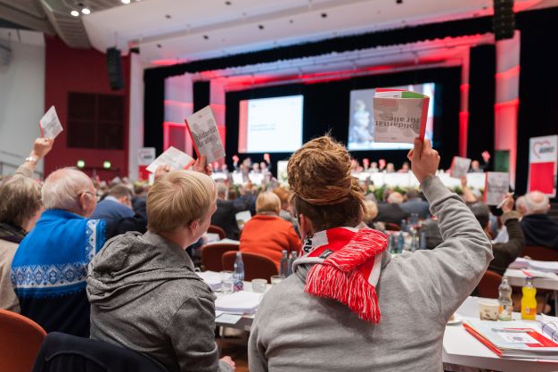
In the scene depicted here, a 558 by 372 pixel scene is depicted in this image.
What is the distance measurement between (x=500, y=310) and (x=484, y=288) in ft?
2.94

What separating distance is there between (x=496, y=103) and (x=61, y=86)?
1268 cm

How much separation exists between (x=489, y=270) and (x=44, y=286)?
273 centimetres

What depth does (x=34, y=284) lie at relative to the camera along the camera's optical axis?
1796mm

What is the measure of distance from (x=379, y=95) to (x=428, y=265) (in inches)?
18.4

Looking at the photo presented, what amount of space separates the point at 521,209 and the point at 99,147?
1268cm

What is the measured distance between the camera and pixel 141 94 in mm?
15026

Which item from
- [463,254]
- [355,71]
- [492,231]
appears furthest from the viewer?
[355,71]

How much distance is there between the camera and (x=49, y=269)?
1.80 metres

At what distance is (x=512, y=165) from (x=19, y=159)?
14.0m

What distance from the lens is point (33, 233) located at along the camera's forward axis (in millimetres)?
1869

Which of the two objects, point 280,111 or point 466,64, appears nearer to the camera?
point 466,64

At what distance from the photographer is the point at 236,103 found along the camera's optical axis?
1726 cm

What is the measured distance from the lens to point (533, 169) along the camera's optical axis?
9939mm

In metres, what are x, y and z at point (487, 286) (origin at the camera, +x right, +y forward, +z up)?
(1.34, 2.96, -0.65)

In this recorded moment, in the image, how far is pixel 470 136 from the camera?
41.1 feet

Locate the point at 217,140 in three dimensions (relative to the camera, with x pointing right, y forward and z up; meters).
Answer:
(-0.29, 2.23, 0.22)

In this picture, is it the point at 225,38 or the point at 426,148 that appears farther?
the point at 225,38

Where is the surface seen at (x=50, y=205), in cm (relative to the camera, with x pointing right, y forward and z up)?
(-100, 202, -9)

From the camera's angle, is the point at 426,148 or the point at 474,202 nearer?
the point at 426,148

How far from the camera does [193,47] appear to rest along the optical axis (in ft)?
45.1

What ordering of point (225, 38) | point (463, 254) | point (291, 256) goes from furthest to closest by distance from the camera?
point (225, 38) > point (291, 256) > point (463, 254)

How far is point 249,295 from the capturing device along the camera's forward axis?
2.47 metres
